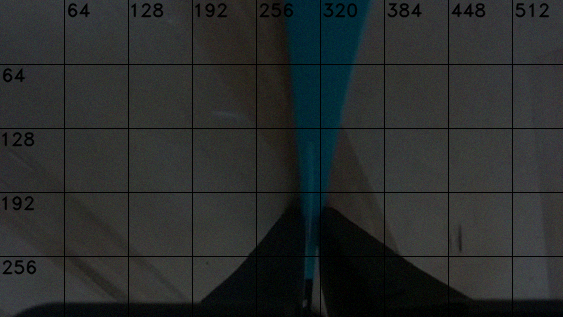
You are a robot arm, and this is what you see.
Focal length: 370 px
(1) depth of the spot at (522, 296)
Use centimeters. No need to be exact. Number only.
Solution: 13
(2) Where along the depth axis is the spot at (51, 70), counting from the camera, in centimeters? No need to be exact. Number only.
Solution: 7
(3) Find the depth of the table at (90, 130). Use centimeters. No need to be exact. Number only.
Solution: 8
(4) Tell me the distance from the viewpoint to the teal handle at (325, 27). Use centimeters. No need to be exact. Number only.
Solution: 7
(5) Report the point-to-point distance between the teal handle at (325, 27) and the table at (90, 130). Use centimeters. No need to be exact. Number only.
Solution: 5
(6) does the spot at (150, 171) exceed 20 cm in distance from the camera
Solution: no
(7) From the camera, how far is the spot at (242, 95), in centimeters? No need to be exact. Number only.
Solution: 8
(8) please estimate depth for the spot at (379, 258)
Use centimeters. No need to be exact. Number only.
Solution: 7
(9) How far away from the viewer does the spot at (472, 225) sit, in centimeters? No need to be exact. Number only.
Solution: 11
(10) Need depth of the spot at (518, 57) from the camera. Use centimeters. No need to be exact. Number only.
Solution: 8
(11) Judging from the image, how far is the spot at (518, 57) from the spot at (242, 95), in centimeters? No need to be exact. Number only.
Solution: 6
